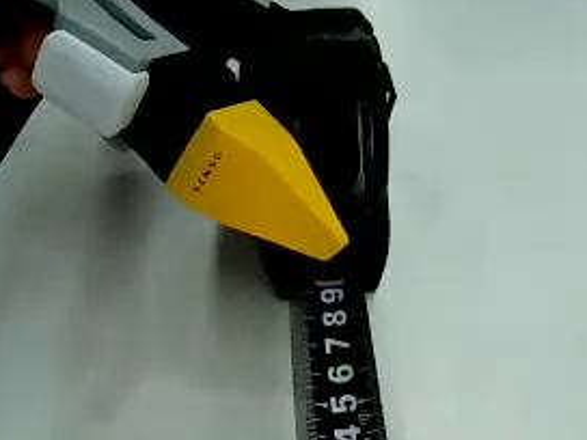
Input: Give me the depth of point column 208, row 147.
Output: 113 mm or so.
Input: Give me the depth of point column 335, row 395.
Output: 121 mm or so.
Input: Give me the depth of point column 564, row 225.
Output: 181 mm or so.
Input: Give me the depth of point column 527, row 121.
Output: 233 mm or so.
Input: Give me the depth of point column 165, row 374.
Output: 156 mm or so.
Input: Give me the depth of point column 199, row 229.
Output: 201 mm or so.
